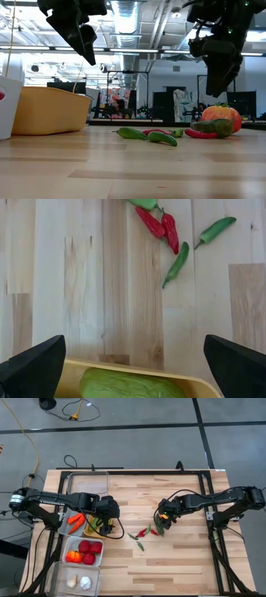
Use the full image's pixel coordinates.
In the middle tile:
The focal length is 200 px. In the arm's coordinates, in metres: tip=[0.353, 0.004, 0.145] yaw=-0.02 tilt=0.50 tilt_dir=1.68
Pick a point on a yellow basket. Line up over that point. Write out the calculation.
Yellow basket: at (197, 390)
Going straight down, the gripper lands at: (133, 342)
Offset right in the picture ≈ 0.066 m
Offset up in the picture ≈ -0.051 m
Picture right, in the arm's axes = (cos(yaw), sin(yaw)) = (cos(-0.02), sin(-0.02)) = (1.000, -0.020)
Picture up, in the arm's axes = (-sin(yaw), cos(yaw)) = (0.020, 1.000)
Move = offset right * picture right + offset up * picture up = 0.066 * (1.000, -0.020) + (-0.051) * (0.020, 1.000) = (0.065, -0.052) m
Target = tip + move = (0.353, 0.004) + (0.065, -0.052) = (0.418, -0.048) m
Distance to move = sqrt(0.065^2 + (-0.052)^2) = 0.083 m
Lined up before the move (within 0.02 m)? 0.083 >= 0.02, so no
